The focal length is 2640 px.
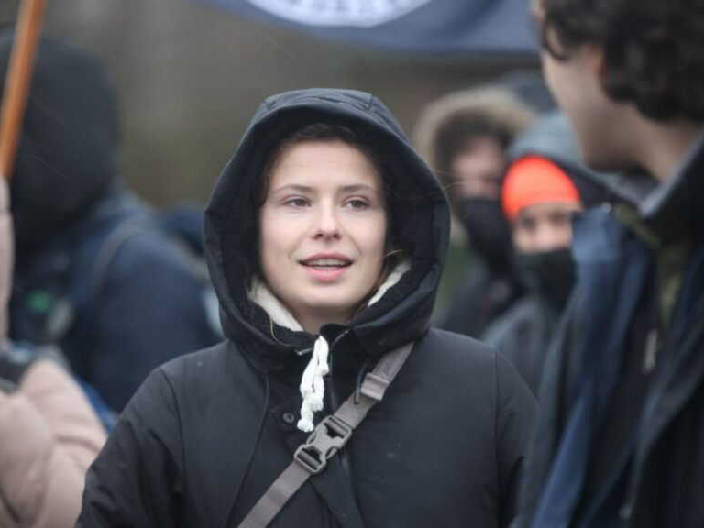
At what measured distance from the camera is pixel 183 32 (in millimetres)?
23394

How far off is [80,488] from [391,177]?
129 cm

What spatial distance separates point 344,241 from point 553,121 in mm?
5951

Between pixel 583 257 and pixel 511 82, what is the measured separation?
10528 mm

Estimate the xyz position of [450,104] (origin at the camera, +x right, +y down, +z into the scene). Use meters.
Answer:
(0.49, -0.79, 13.13)

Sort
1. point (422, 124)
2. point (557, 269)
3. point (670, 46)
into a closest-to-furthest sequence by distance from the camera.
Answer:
point (670, 46), point (557, 269), point (422, 124)

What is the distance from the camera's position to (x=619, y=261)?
4.91 meters

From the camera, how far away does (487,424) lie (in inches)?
201

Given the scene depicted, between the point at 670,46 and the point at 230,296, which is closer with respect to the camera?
the point at 670,46

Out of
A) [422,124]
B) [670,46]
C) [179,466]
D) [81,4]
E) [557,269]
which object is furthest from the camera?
[81,4]

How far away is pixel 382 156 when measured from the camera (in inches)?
204

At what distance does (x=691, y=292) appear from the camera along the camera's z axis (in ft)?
13.6

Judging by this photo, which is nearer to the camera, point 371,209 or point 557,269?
point 371,209

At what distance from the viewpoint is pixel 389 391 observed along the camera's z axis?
5090 millimetres

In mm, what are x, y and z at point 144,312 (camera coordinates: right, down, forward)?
(-625, 145, 7962)

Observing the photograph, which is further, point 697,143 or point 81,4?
point 81,4

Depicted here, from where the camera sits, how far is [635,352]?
4.79 m

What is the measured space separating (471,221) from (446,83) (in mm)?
13945

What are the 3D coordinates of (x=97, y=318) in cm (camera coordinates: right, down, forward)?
(-78, 17, 807)

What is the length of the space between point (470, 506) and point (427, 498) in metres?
0.10

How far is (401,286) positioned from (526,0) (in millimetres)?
4770

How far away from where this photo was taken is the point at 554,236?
1061 centimetres

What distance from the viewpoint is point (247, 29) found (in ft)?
76.6
